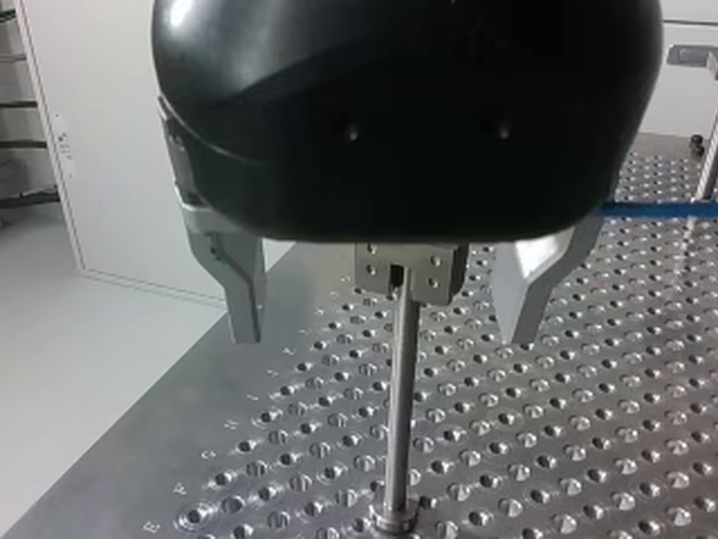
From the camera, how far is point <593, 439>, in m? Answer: Around 0.302 m.
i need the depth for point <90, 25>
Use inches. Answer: The depth is 53.2 in.
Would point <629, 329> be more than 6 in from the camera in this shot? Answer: yes
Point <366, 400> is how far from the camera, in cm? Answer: Roughly 31.9 cm from the viewpoint.
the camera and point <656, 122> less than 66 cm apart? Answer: no
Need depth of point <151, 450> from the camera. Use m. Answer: The camera is 0.289 m from point <151, 450>.
